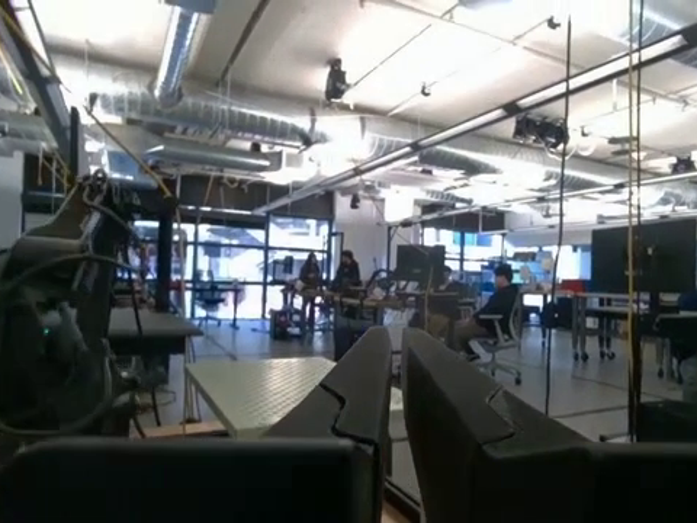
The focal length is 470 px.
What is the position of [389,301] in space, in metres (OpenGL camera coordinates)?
(0.426, -0.411, -4.850)

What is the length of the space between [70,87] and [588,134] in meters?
4.665

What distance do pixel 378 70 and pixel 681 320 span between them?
2.790 meters

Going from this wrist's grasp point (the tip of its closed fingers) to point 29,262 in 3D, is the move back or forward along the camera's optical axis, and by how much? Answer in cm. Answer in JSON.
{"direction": "forward", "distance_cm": 36.2}

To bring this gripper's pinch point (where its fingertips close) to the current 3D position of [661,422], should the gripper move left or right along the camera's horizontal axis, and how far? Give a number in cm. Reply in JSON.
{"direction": "right", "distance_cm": 136.3}

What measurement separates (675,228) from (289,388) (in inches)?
110.08

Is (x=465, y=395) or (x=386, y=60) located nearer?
(x=465, y=395)

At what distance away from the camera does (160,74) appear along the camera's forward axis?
3528 millimetres

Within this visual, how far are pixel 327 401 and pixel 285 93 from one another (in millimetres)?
4581

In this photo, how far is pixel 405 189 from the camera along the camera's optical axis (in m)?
5.355

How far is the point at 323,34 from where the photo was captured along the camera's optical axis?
3.416 metres

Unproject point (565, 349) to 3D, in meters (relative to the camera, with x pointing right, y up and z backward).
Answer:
(2.635, -1.066, -5.645)

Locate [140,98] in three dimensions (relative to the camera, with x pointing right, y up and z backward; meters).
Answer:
(-1.732, 1.359, -3.947)

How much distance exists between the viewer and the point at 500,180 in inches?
202.78

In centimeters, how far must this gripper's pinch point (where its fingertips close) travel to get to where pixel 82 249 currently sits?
50.5

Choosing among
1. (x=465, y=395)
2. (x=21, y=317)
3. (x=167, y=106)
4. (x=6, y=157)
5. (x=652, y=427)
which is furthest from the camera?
(x=6, y=157)

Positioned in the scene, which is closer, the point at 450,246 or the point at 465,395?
the point at 465,395

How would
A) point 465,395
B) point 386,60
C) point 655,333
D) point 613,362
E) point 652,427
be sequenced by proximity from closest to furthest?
1. point 465,395
2. point 652,427
3. point 655,333
4. point 386,60
5. point 613,362

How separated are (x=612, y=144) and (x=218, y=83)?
3905 mm

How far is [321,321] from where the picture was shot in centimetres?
510.9

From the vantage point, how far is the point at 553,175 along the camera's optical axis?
5.043m

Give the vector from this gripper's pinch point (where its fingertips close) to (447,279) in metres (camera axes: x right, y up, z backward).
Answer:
(1.002, -0.166, -4.687)

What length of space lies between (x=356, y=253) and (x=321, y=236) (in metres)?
0.430

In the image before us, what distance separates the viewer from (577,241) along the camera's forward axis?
5132 mm

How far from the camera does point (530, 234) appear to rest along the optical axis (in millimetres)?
5161

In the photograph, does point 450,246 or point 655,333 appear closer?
point 655,333

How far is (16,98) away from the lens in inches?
157.93
